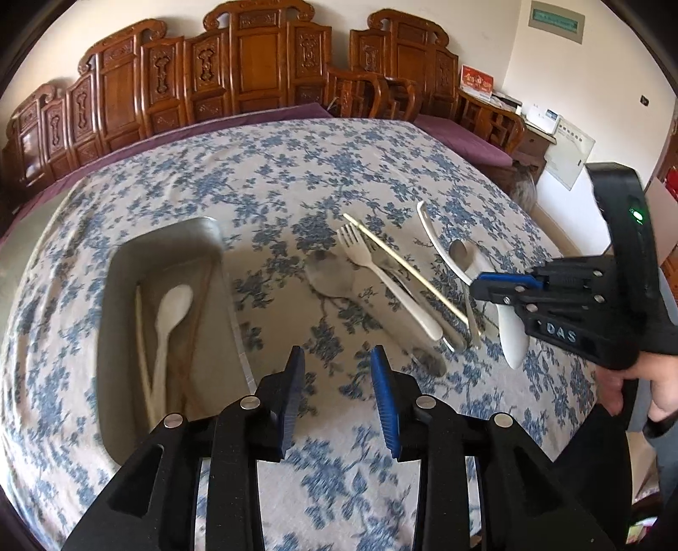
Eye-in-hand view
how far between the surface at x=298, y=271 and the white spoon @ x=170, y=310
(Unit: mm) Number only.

133

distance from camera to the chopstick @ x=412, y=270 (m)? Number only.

0.256

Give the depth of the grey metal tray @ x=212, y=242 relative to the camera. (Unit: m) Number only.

0.239

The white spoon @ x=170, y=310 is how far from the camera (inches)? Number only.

7.9

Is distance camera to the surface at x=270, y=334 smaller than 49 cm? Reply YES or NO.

YES

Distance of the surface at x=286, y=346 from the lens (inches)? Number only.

8.3

